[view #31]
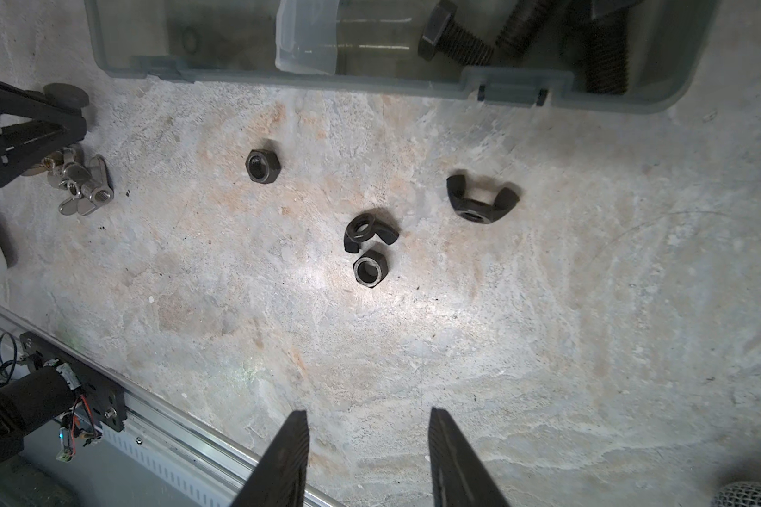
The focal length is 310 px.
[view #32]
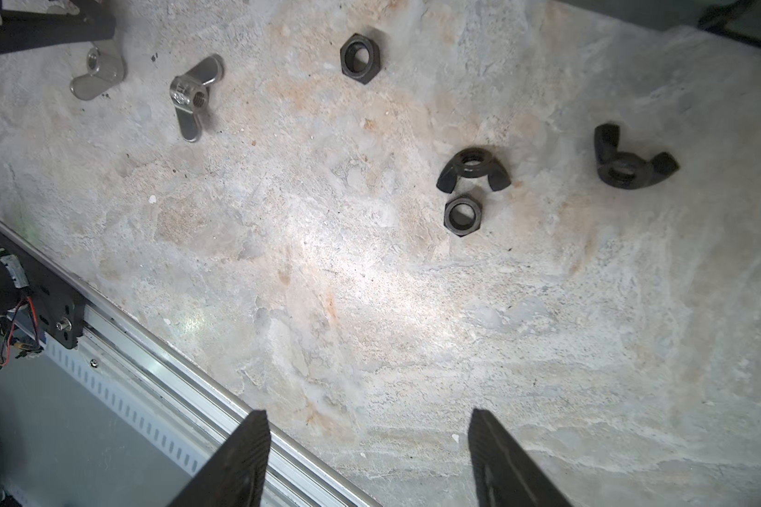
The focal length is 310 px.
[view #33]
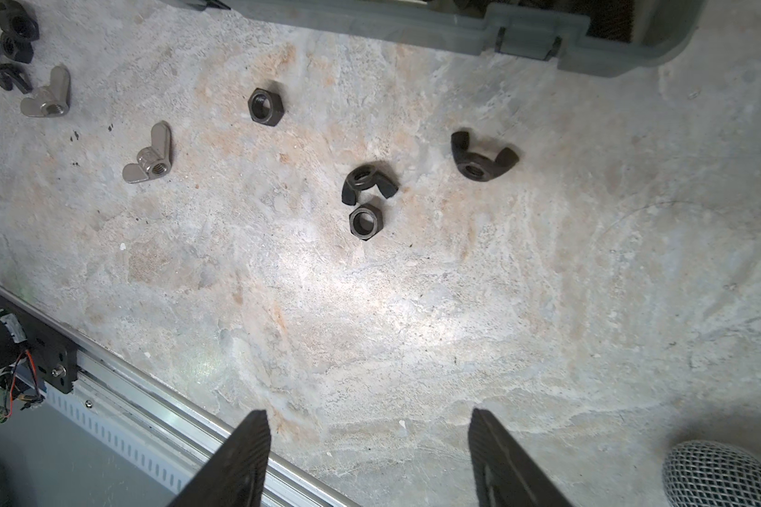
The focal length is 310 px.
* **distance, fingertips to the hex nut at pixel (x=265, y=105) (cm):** 20.8
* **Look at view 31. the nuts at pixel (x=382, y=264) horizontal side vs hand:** right
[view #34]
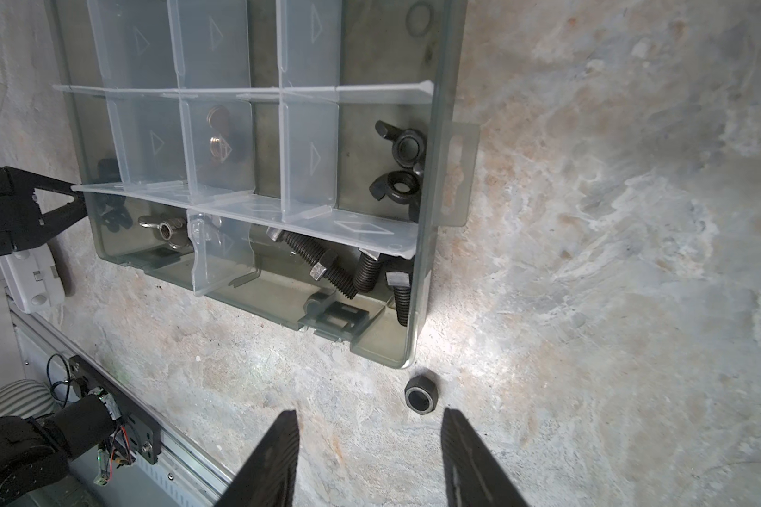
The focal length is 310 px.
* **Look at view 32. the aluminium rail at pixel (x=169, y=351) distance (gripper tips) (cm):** 29.6
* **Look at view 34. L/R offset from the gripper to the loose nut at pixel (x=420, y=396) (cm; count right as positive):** 3.8
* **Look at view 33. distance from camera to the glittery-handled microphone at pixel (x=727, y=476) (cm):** 15.4
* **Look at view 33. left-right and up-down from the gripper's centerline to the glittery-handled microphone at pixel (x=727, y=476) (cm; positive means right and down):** 18.0, 7.5
